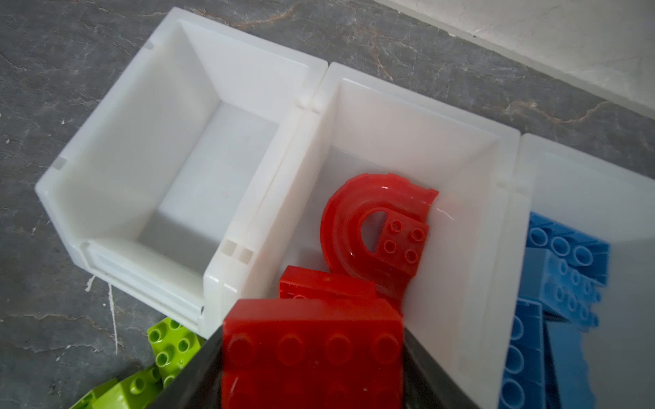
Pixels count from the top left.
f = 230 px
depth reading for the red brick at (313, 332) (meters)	0.065
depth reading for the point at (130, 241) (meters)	0.187
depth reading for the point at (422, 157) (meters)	0.175
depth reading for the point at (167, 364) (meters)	0.164
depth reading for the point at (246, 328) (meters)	0.065
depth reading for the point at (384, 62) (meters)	0.248
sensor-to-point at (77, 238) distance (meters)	0.150
